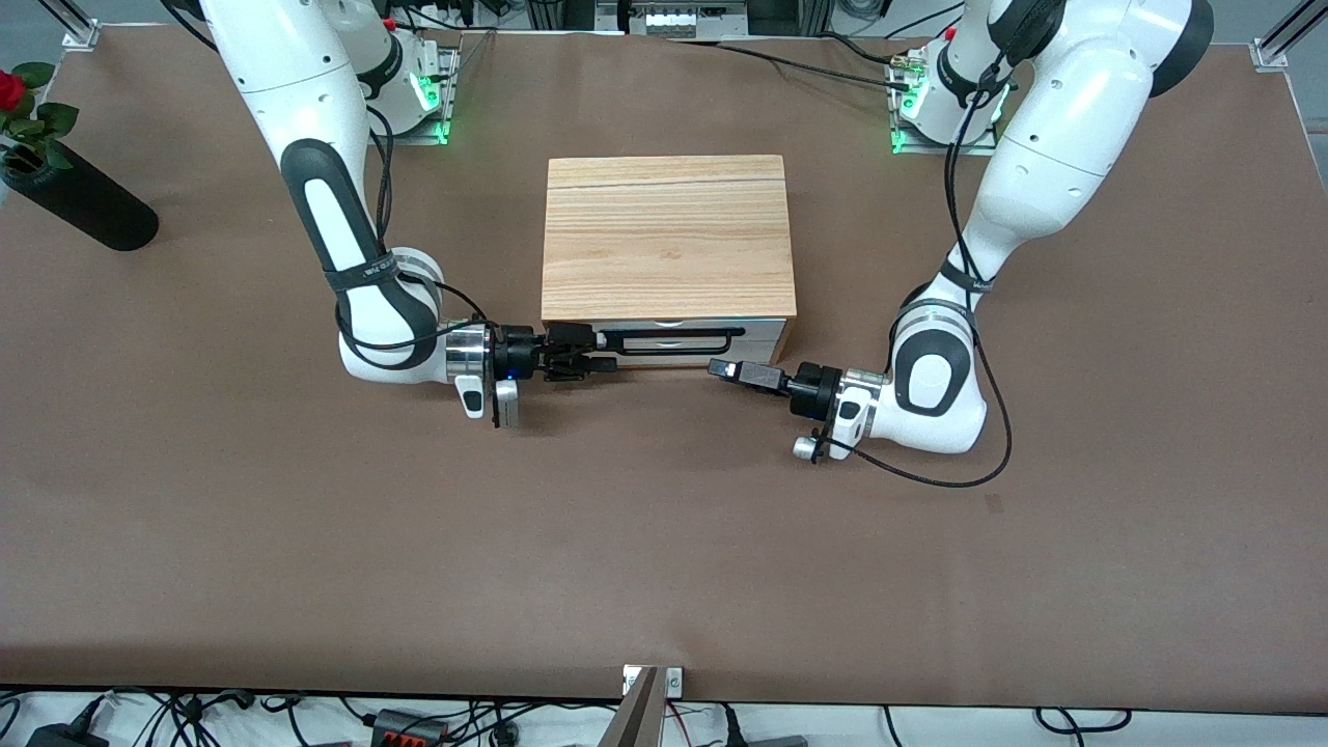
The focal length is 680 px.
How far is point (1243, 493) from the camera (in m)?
1.048
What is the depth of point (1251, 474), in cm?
105.8
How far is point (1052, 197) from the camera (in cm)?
68.0
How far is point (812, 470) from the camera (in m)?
1.067
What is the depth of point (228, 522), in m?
1.040
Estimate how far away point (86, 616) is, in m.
0.999
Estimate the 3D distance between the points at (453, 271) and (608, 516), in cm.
50.8
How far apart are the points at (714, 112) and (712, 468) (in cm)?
67.6
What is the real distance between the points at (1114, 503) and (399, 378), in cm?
107.0
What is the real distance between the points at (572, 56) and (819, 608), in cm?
109.5
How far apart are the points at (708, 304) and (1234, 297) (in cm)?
94.3
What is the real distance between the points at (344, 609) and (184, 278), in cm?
65.9
